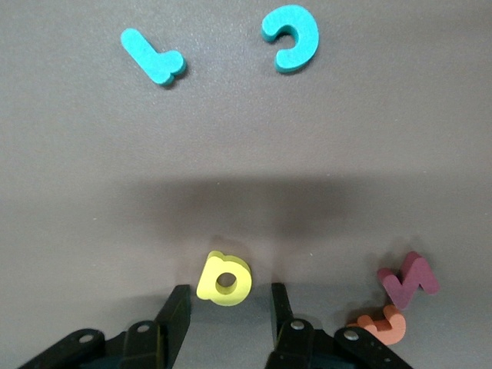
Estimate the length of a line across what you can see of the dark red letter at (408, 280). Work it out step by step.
Physical size ≈ 2.5 cm
Opposite edges: (386, 293), (430, 268)
Size in the image = √((430 − 386)² + (293 − 268)²) = 51 px
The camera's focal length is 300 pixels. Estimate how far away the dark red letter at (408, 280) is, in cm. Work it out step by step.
Depth = focal length × physical size / size in the image = 300 × 2.5 / 51 = 14.7 cm
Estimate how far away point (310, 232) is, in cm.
14.9
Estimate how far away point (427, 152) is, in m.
0.141
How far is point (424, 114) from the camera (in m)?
0.137
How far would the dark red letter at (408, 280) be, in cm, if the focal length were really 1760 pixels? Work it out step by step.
Depth = focal length × physical size / size in the image = 1760 × 2.5 / 51 = 86.3 cm
